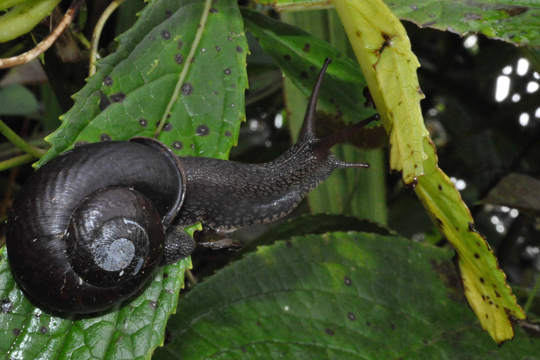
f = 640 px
Say whether the dark snail shell is located less than 0.07 metres from the camera that shot this. (Y/N) N
Say whether the yellow leaf at (469, 252) is located less than 0.052 metres from the camera that shot this. (Y/N) N
Say whether the spot at (143, 63) is located less than 0.08 metres from the camera that shot this. (Y/N) N
Say whether the spot at (288, 320) is located less than 0.08 metres from the camera that shot this. (Y/N) N
